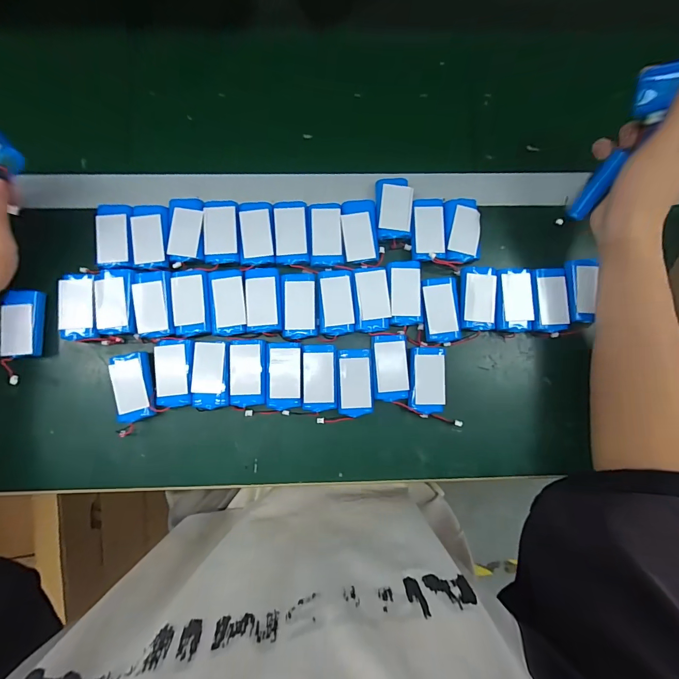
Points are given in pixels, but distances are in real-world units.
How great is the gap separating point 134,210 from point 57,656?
381 millimetres

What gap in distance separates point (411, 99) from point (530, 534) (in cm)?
52.2

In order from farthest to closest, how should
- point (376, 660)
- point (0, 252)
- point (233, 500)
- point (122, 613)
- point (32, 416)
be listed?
1. point (233, 500)
2. point (32, 416)
3. point (0, 252)
4. point (122, 613)
5. point (376, 660)

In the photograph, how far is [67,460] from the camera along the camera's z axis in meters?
0.369

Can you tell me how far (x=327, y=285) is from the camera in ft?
1.256

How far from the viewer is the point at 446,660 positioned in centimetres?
20.0

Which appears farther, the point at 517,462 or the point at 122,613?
the point at 517,462

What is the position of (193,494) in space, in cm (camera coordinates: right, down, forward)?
(-21.3, 22.5, 53.3)

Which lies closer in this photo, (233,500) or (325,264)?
(325,264)

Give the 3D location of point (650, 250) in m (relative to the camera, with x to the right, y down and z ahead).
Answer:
(0.274, -0.078, 0.323)

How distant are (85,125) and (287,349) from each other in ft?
1.605

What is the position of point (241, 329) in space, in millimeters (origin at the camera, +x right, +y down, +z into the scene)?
(-101, -10, 377)

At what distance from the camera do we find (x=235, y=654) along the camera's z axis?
0.721 ft

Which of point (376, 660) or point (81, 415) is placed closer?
point (376, 660)

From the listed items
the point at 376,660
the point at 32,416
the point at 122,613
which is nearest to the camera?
the point at 376,660

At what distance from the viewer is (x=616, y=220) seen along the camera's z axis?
1.111ft

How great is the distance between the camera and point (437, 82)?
451 mm

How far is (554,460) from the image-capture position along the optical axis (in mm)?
393

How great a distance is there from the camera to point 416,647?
20.8 cm

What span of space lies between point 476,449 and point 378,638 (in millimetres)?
223

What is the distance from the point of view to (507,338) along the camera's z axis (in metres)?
0.401

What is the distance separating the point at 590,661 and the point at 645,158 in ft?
1.239

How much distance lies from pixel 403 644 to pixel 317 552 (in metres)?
0.117
